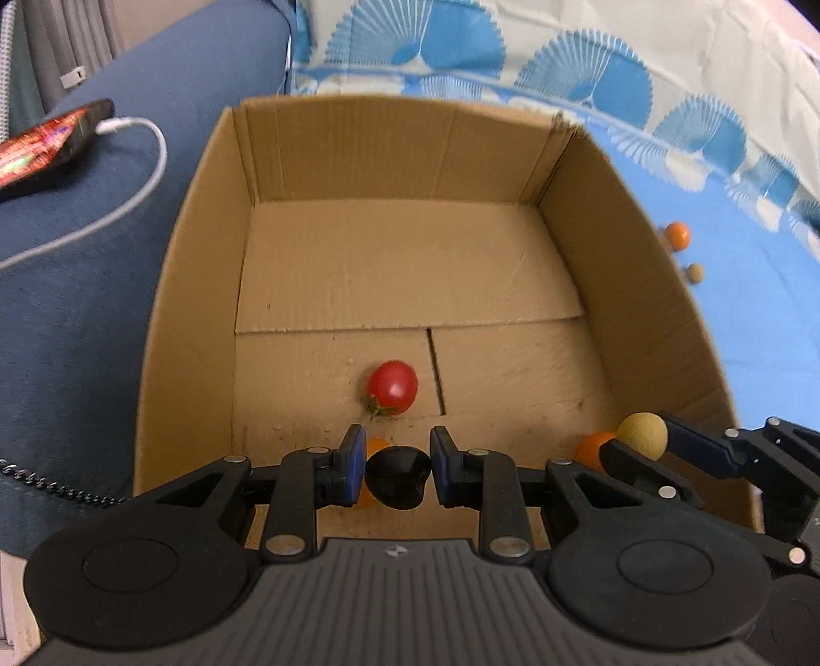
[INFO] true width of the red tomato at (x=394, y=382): 3cm
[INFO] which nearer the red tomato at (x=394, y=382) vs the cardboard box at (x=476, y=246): the red tomato
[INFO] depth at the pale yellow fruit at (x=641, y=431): 14cm
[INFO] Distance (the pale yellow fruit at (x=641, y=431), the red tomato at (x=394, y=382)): 14cm
